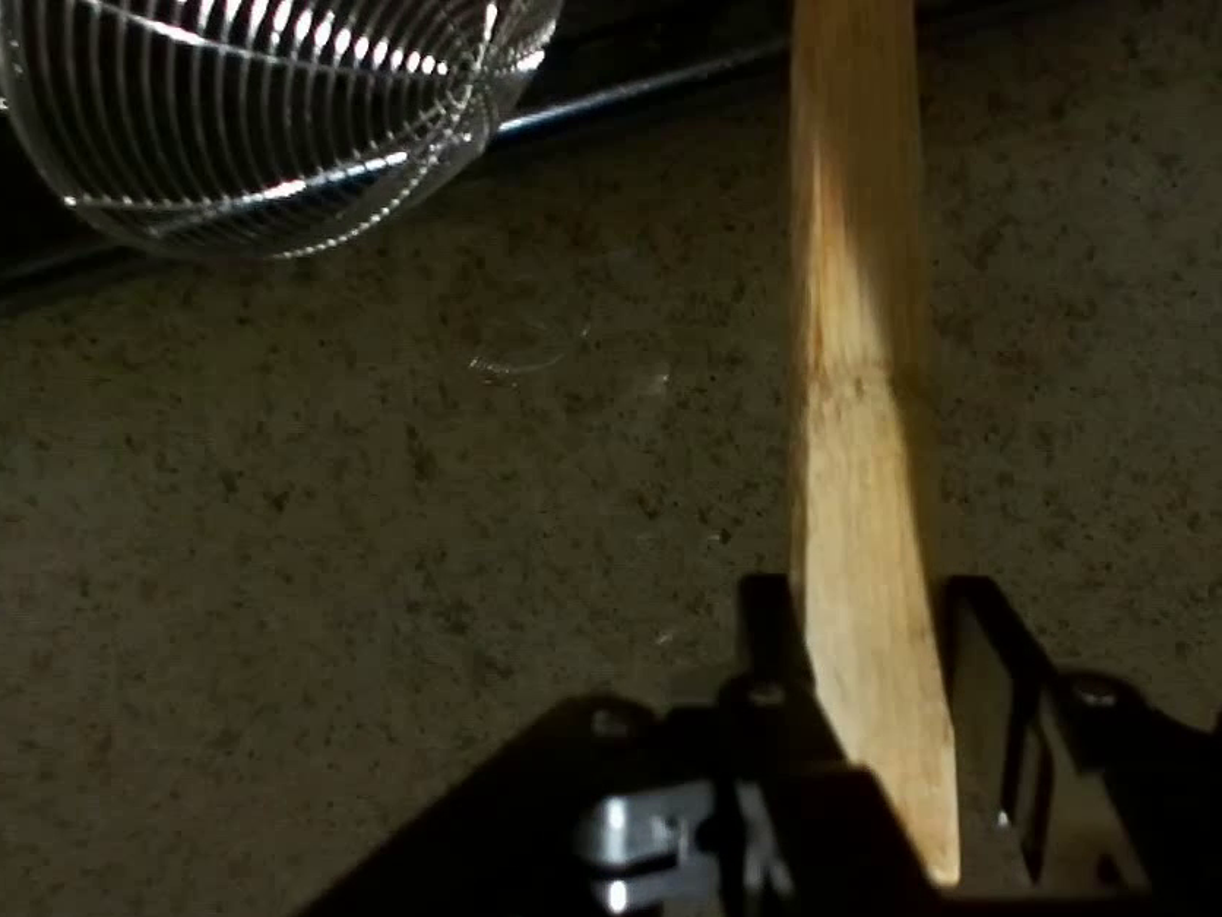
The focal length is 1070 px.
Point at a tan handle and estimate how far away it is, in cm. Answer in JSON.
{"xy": [858, 382], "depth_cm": 17.6}
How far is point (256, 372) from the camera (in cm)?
43.0
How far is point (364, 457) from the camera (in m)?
0.434
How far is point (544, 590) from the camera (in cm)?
44.2
